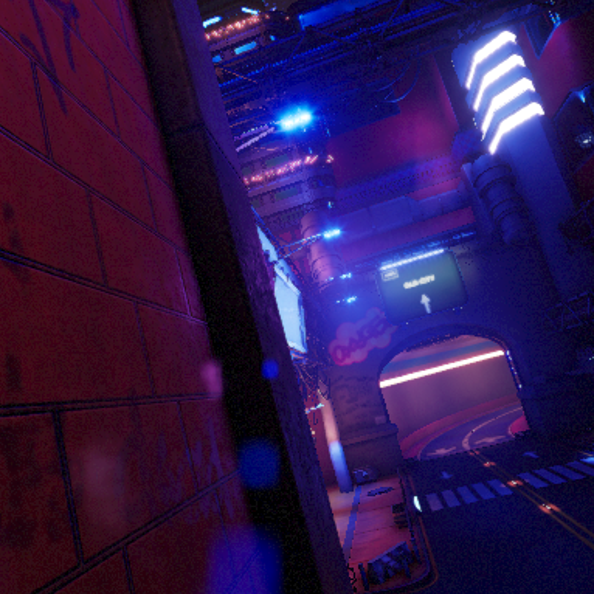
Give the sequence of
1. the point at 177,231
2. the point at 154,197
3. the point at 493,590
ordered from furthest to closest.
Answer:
1. the point at 493,590
2. the point at 177,231
3. the point at 154,197

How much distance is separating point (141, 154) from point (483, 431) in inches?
2417

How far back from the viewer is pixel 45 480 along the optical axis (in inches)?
56.0

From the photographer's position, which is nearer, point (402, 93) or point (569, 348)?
point (569, 348)

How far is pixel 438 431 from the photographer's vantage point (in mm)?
67126

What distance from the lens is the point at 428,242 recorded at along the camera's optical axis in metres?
51.2

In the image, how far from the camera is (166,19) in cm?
391

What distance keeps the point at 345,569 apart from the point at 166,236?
3.05m

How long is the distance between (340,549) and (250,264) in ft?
8.18

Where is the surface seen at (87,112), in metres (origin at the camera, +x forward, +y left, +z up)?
(2.51, 1.07, 0.93)

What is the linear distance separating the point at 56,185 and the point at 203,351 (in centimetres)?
148

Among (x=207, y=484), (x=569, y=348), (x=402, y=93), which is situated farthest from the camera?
(x=402, y=93)

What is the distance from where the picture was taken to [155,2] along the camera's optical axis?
156 inches

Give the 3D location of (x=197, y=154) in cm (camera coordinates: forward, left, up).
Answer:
(367, 74, 104)

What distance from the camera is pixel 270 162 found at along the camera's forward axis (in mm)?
63601

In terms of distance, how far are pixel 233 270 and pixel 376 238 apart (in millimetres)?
48919

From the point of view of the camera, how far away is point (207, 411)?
2905mm

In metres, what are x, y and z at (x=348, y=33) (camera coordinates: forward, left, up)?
(57.80, -5.65, 29.79)

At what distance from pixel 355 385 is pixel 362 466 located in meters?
7.36

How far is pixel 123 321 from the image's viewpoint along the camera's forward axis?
2207 mm

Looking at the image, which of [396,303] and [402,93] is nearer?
[396,303]

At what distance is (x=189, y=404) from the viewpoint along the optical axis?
2684 mm

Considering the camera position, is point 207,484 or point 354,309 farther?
point 354,309
